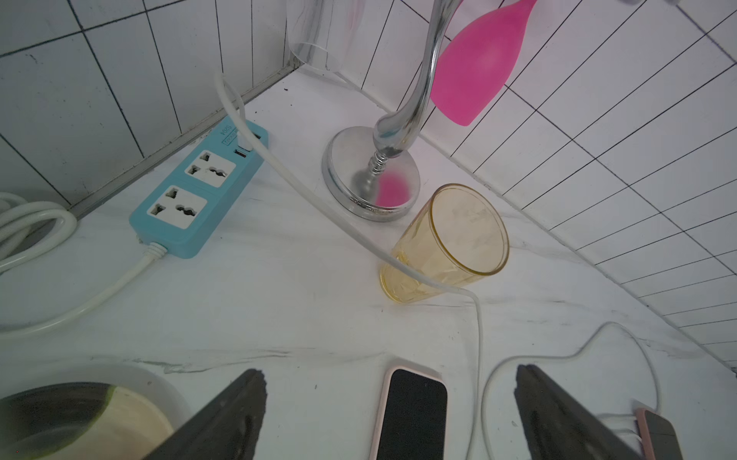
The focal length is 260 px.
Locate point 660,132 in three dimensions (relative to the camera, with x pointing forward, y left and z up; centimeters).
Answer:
(36.0, -38.9, 13.0)

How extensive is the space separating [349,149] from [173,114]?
0.721 ft

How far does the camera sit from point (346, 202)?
0.338 metres

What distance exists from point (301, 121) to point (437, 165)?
0.242 meters

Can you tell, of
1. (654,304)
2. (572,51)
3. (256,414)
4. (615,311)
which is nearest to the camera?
(256,414)

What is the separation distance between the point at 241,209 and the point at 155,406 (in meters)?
0.174

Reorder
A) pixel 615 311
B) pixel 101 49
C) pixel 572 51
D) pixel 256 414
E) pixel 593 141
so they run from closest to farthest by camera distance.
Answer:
pixel 256 414
pixel 101 49
pixel 572 51
pixel 593 141
pixel 615 311

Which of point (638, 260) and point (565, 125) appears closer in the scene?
point (565, 125)

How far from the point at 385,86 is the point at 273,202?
0.888 ft

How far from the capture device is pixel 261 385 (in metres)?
0.093

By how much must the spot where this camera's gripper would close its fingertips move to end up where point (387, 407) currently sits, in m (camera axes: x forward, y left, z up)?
(0.163, -0.006, -0.115)

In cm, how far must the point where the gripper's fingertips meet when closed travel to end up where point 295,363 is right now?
18.2

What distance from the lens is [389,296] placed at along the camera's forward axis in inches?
12.21

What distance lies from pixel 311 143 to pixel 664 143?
50.1 cm

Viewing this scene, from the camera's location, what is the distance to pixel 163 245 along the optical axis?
0.230 metres

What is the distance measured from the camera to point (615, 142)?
1.273 ft

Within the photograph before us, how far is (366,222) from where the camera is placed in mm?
347

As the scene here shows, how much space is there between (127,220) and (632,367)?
2.426 ft

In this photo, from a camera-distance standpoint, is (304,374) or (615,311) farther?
(615,311)

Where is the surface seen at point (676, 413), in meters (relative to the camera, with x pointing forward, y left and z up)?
(0.443, -0.508, -0.295)

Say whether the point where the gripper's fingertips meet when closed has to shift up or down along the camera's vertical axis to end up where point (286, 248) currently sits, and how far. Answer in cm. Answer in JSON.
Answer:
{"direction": "up", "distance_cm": 3.2}

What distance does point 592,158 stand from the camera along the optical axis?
41.4cm

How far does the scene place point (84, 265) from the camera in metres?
0.213

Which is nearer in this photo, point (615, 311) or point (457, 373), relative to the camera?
point (457, 373)

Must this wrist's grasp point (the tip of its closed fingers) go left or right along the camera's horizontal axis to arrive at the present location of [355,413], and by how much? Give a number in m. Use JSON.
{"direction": "left", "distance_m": 0.025}

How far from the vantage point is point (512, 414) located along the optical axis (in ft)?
1.028

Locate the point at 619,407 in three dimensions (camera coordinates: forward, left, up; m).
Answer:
(0.394, -0.362, -0.252)
